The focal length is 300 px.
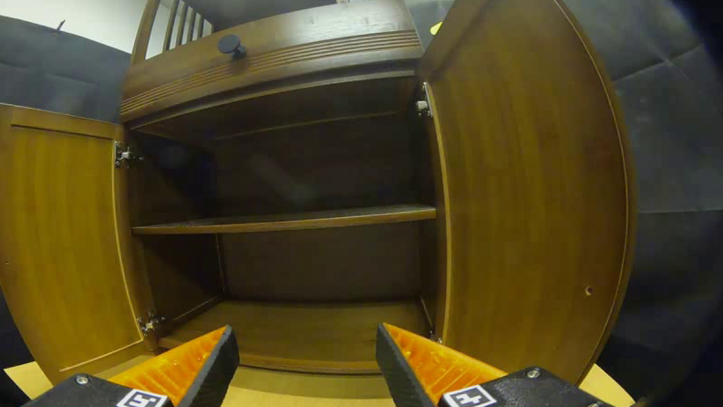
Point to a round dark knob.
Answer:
[227, 46]

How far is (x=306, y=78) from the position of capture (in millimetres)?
351

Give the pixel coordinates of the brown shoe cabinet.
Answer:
(277, 218)

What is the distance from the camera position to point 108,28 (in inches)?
34.69

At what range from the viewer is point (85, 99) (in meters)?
0.806

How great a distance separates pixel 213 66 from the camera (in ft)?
1.190

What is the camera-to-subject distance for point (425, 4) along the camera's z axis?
0.895 m
